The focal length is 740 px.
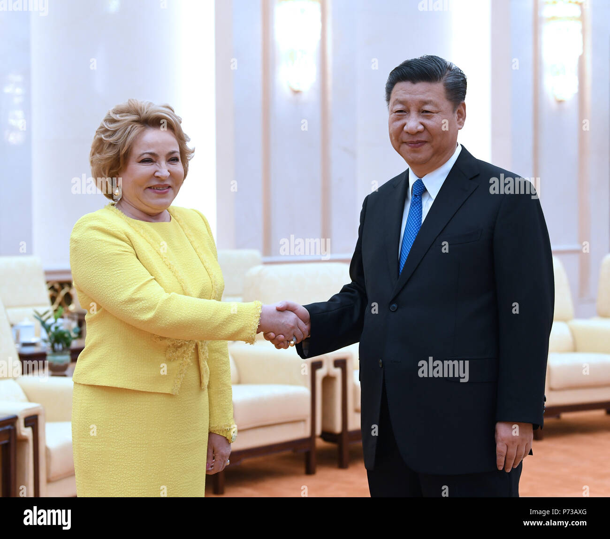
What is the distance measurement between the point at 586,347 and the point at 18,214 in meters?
4.48

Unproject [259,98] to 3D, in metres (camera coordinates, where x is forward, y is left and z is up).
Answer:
(6.75, 0.41, 1.57)

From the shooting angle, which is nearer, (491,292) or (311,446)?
(491,292)

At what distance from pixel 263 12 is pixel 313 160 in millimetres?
1422

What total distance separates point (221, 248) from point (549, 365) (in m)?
2.89

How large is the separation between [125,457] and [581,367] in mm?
3915

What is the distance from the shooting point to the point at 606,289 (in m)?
5.82

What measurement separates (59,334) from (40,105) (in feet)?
8.71

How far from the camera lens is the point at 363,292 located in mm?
2305

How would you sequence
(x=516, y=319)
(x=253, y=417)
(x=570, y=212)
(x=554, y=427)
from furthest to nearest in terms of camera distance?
(x=570, y=212), (x=554, y=427), (x=253, y=417), (x=516, y=319)

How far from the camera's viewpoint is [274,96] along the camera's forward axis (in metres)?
6.84

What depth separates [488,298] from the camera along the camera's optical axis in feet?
5.92

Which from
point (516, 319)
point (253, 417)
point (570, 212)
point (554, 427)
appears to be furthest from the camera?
point (570, 212)

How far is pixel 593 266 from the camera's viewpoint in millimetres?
8570

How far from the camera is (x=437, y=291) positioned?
72.2 inches

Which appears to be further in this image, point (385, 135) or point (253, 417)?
point (385, 135)

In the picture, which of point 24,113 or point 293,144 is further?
point 293,144

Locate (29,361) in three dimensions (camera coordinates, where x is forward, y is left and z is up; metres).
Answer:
(4.16, 1.55, -0.52)

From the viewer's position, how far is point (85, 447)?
6.04 feet

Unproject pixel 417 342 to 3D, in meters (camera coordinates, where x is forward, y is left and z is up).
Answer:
(1.84, -0.28, -0.18)

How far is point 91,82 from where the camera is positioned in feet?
19.9

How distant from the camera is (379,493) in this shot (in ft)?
6.31

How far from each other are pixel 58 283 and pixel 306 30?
3.19m
